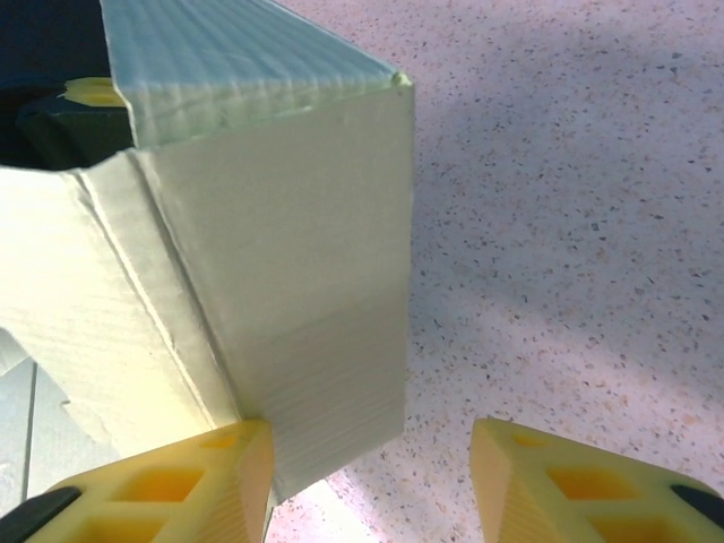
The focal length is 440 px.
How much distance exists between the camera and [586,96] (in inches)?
10.13

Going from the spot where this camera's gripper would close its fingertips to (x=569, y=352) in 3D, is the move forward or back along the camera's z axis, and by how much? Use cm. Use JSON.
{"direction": "forward", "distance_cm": 12.5}

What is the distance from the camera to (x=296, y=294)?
0.082m

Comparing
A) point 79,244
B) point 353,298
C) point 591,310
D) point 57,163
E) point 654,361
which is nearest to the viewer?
point 79,244

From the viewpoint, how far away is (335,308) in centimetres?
8.9

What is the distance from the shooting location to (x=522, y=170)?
26.3cm

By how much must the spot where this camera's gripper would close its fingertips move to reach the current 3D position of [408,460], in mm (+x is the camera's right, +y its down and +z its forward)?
(23, 66, 148)

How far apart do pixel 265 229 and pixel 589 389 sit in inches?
7.63

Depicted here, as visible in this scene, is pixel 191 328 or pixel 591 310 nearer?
pixel 191 328

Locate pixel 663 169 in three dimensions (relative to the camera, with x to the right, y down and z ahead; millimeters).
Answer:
(153, -54, 223)

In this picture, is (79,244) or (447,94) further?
(447,94)

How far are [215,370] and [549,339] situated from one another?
0.188 meters

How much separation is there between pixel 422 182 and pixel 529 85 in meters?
0.090

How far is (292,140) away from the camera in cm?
6.4

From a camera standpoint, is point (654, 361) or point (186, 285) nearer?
point (186, 285)

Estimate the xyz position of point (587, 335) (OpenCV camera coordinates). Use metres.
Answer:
(0.110, 0.029, 0.216)

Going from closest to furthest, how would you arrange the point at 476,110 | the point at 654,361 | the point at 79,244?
the point at 79,244, the point at 654,361, the point at 476,110

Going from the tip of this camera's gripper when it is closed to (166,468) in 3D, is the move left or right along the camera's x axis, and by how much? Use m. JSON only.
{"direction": "left", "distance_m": 0.033}

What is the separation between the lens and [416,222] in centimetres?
29.0

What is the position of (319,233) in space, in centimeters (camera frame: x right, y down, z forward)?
(-0.8, -0.7, 7.6)

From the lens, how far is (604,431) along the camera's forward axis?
0.199 m

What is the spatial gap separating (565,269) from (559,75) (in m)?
0.128

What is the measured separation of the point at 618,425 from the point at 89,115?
24.6 centimetres

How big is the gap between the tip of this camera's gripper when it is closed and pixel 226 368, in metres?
0.034

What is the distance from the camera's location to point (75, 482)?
0.066m

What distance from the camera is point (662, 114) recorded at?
0.760ft
